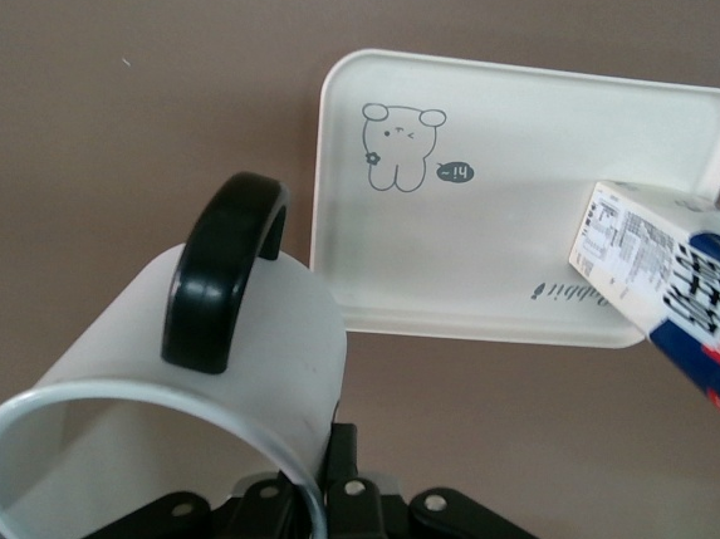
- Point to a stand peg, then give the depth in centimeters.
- I don't see the stand peg anywhere in the frame.
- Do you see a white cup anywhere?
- yep
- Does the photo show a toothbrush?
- nope
